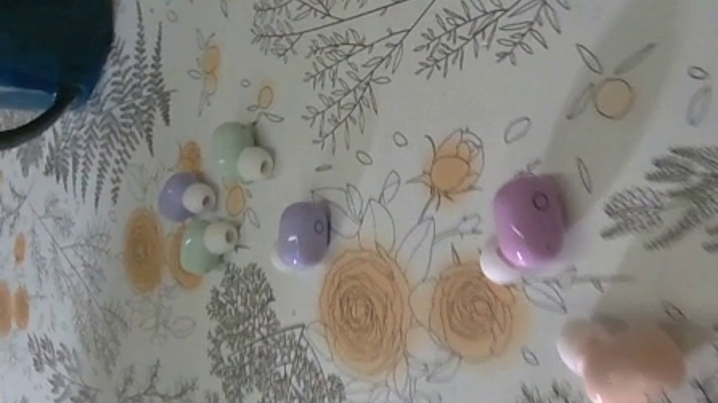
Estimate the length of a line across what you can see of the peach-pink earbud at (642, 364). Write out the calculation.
Physical size ≈ 2.6 cm
Endpoints: (566, 364), (685, 364)
Apparent size = 685 − 566 = 119 px
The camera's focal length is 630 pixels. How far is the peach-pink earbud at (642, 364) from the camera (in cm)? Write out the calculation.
Distance from the camera = focal length × physical size / apparent size = 630 × 2.6 / 119 = 13.8 cm
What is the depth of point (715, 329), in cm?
12.7
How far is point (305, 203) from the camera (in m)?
0.20
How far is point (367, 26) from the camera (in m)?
0.20
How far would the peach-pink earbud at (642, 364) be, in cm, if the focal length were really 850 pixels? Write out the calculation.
Distance from the camera = focal length × physical size / apparent size = 850 × 2.6 / 119 = 18.6 cm
